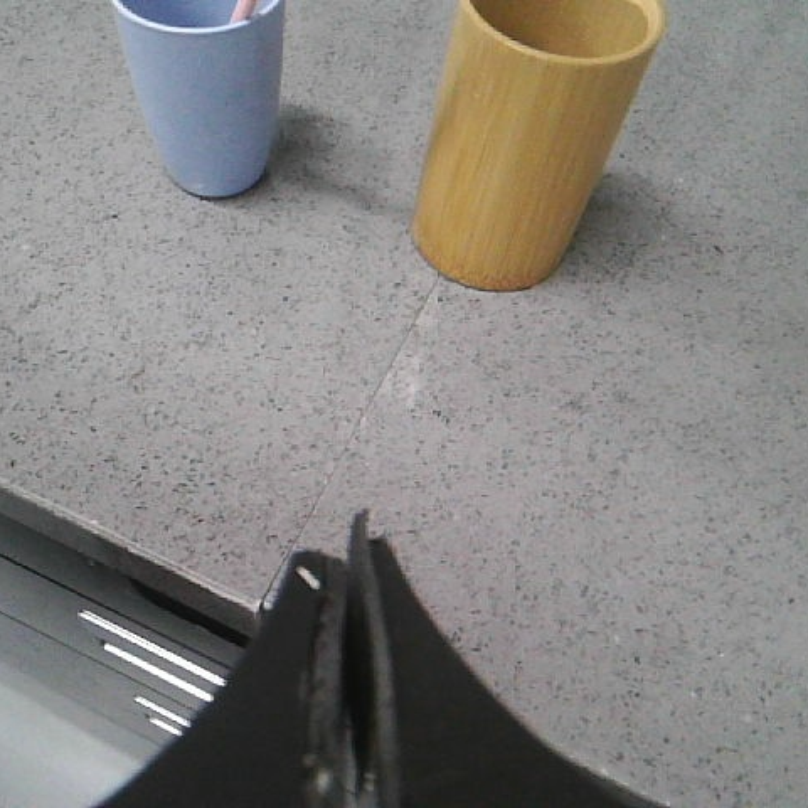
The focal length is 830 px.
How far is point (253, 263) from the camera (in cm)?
41.9
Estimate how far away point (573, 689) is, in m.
0.31
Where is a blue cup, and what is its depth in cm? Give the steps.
Pixel: (204, 71)
Edge pixels: (138, 98), (278, 98)
Size in pixels = 278 - 138 = 140 px
Real size ≈ 6.6 cm
Depth = focal length × real size / size in pixels = 830 × 6.6 / 140 = 39.1 cm
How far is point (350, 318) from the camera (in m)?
0.40
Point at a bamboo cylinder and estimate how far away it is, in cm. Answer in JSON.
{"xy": [541, 79], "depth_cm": 31.3}
